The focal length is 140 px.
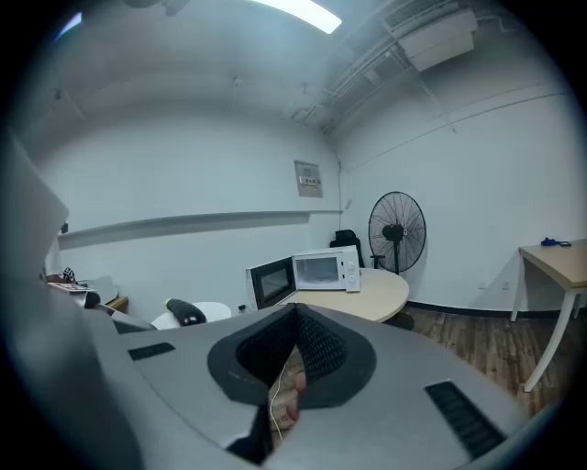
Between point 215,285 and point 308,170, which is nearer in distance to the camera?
point 215,285

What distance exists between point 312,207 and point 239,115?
161.0 centimetres

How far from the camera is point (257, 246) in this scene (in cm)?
158.1

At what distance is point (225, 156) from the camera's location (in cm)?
132.5

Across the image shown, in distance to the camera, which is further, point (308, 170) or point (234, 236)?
point (308, 170)

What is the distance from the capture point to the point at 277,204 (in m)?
1.610

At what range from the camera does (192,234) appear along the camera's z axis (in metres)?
1.238

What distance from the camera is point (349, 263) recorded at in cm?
73.0

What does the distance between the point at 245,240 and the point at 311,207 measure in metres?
0.962

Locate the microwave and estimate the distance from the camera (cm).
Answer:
(315, 269), 97.9 cm

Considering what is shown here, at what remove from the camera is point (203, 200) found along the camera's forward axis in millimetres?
1207

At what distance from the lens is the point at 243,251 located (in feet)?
4.918

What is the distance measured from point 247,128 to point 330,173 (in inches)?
55.40

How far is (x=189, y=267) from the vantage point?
120.1 cm

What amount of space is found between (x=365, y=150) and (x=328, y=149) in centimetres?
66.7

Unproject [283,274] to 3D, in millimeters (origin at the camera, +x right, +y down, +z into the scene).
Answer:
(-73, 245, 840)

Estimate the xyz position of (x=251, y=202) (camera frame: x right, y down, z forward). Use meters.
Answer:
(-0.480, -0.362, 1.457)

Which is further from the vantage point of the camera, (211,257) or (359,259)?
(359,259)
